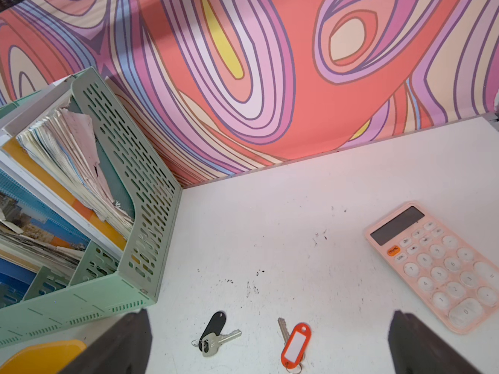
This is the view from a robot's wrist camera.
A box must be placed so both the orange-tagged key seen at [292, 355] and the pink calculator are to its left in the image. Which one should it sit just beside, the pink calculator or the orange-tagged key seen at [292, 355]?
the pink calculator
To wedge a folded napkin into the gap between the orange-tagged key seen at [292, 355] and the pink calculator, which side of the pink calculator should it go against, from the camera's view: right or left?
left
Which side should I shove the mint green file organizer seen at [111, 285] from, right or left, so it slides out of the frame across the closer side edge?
right
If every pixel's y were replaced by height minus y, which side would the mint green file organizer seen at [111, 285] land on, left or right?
left
